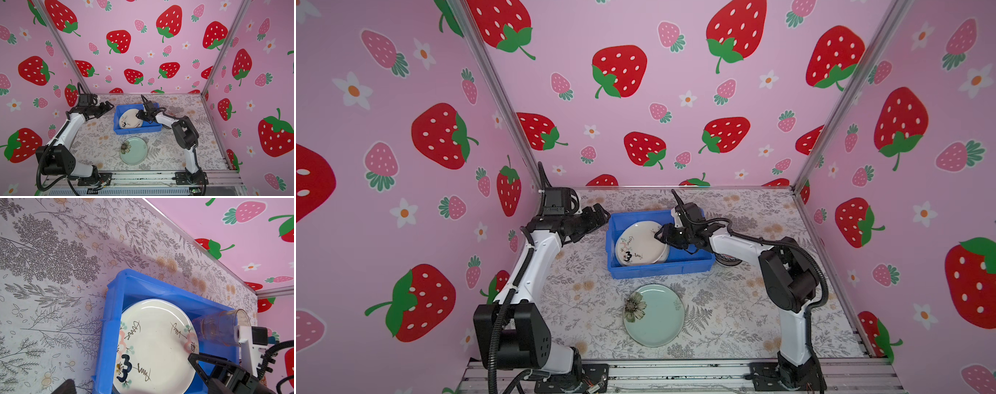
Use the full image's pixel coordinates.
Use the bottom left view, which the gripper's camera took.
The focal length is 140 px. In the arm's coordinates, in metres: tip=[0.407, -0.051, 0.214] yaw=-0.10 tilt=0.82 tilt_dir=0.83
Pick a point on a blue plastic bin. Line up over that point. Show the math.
Blue plastic bin: pixel (109, 348)
Where the gripper would land: (81, 351)
Gap right in the picture ≈ 0.016 m
Gap up in the picture ≈ 0.014 m
Picture right, in the arm's axes = (cos(yaw), sin(yaw)) = (cos(-0.10), sin(-0.10)) = (0.995, -0.100)
Picture up, in the arm's axes = (-sin(yaw), cos(yaw)) = (0.100, 0.995)
Move = gap right × picture right + gap up × picture up = 0.016 × (0.995, -0.100) + 0.014 × (0.100, 0.995) = (0.017, 0.012) m
Target = tip + move = (0.407, -0.051) + (0.017, 0.012) = (0.424, -0.039) m
Distance to move = √(0.017² + 0.012²) = 0.021 m
Already lined up (within 0.02 m)? 0.021 ≥ 0.02, so no
